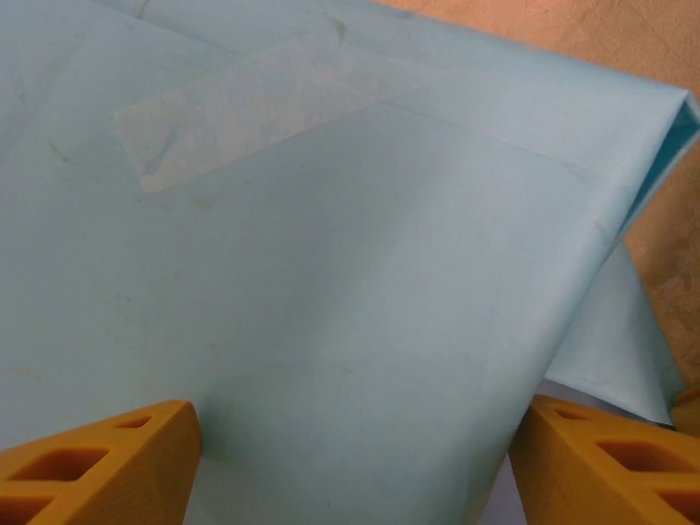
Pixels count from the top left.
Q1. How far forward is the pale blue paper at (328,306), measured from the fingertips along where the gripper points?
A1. 7 mm.

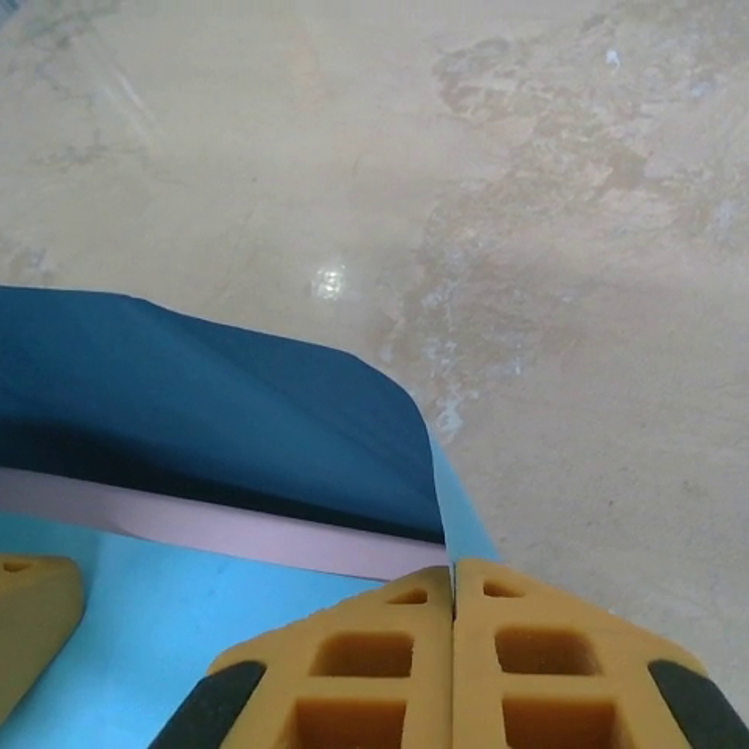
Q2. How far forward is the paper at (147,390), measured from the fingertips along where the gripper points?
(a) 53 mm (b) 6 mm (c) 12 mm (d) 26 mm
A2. a

